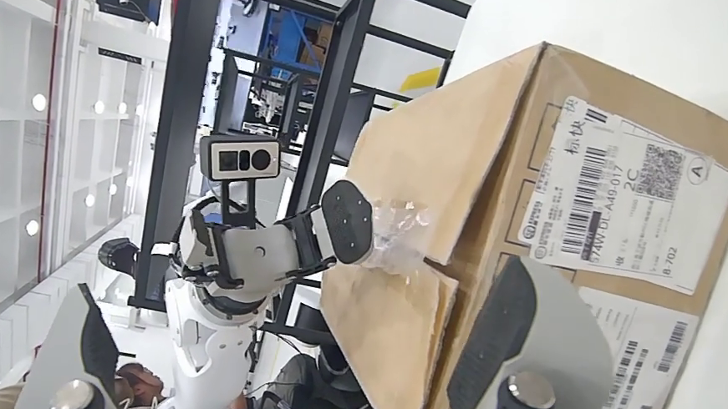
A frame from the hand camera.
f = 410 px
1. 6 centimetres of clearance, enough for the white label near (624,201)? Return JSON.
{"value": false}
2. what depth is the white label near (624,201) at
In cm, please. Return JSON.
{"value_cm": 22.1}
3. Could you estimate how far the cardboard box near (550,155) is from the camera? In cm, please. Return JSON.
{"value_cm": 21.1}
